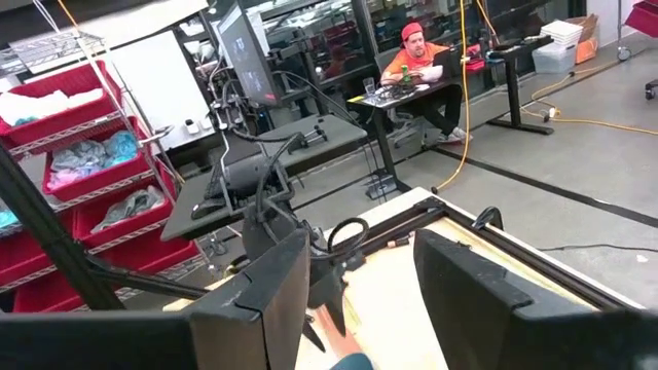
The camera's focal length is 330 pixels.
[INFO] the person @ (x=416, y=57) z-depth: 2.74 metres
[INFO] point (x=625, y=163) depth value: 2.24 metres
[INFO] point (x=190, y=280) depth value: 2.34 metres
